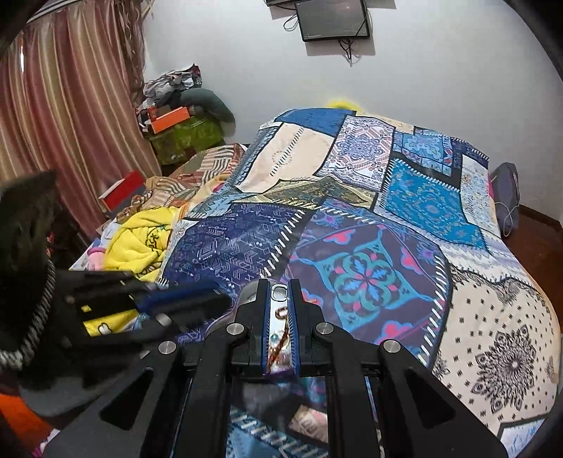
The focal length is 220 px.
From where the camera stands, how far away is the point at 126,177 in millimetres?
1038

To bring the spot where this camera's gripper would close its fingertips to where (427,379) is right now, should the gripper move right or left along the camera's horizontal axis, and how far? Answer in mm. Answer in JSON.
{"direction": "right", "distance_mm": 47}

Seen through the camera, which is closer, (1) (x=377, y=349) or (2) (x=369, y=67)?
(1) (x=377, y=349)

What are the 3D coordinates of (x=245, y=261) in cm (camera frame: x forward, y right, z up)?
(27.8, -3.7, -3.6)

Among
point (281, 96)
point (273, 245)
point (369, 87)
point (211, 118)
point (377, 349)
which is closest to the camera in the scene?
point (377, 349)

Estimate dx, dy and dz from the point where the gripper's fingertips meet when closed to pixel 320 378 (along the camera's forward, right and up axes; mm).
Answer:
(41, 42, -102)

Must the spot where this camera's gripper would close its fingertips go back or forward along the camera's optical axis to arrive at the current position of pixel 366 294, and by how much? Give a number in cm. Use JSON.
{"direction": "forward", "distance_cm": 7.7}

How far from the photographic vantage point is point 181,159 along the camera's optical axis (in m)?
1.510

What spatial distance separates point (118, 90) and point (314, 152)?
185.1 centimetres

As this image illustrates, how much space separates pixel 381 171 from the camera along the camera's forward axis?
1.588ft

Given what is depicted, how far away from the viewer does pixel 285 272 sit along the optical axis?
25.5 cm

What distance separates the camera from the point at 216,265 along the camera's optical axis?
0.281 meters

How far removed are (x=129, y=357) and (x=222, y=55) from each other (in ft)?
6.010

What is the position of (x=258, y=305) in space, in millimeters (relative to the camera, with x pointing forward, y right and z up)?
(94, -7, -33)

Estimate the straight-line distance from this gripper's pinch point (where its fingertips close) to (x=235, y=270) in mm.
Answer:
152

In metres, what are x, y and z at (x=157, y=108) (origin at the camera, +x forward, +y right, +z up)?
(1.270, -0.884, 0.943)

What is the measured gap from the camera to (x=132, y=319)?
0.389m

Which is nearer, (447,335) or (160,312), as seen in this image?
(160,312)

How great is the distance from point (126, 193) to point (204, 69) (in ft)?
3.901

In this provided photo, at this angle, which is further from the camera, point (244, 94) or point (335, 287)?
point (244, 94)

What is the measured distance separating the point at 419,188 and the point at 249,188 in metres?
0.428

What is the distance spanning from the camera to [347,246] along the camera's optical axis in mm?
248

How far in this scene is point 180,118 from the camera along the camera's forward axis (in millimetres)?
1295

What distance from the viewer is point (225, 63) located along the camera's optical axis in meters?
1.250

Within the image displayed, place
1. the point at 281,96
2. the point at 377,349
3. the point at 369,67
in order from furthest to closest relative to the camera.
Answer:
the point at 281,96 > the point at 369,67 > the point at 377,349

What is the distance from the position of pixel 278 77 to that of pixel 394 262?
4.835 feet

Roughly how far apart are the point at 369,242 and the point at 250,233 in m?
0.155
